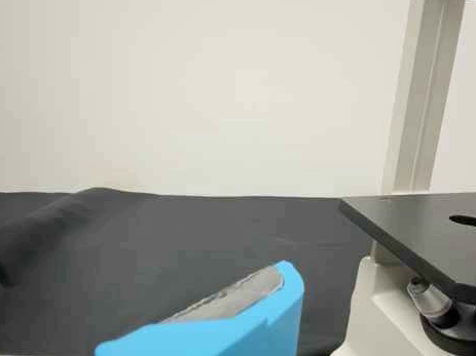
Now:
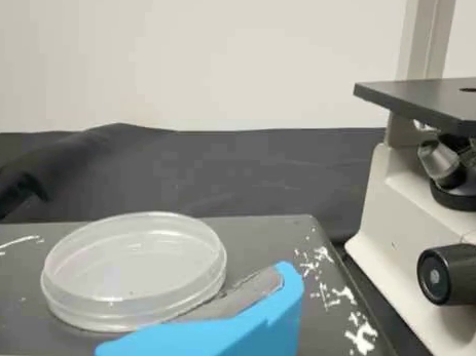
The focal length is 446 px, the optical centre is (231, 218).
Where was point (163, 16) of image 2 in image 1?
[150, 85]
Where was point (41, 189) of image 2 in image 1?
[6, 273]
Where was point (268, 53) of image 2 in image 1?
[254, 124]
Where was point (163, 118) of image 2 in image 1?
[146, 182]
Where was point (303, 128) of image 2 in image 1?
[288, 198]
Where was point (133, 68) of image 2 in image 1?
[117, 132]
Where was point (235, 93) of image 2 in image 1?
[220, 161]
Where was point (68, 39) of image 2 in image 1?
[52, 102]
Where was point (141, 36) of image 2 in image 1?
[127, 102]
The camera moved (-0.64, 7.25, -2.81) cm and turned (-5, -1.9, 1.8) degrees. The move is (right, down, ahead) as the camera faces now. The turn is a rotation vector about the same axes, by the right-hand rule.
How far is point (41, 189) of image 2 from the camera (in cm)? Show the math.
In image 1: (6, 273)
Lens distortion: small
With the camera's turn undone = (6, 273) rotated by (5, 1.9, -1.8) degrees = (27, 240)
Parallax in y = 240 − 189 = 51 px
Pixels from centre = 240 − 218 = 22 px
Depth = (focal length × move down − pixels from centre × move ahead) / parallax = (446 × 7.25 − 22 × (-2.81)) / 51 = (3233.5 − (-61.82)) / 51 = 3295.32 / 51 = 64.6 cm
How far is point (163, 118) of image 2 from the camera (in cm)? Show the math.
In image 1: (146, 182)
Lens distortion: small
With the camera's turn undone = (146, 182) rotated by (5, 1.9, -1.8) degrees = (159, 145)
Parallax in y = 145 − 118 = 27 px
Pixels from centre = 145 − 218 = -73 px
Depth = (focal length × move down − pixels from centre × move ahead) / parallax = (446 × 7.25 − (-73) × (-2.81)) / 27 = (3233.5 − 205.13) / 27 = 3028.37 / 27 = 112.2 cm
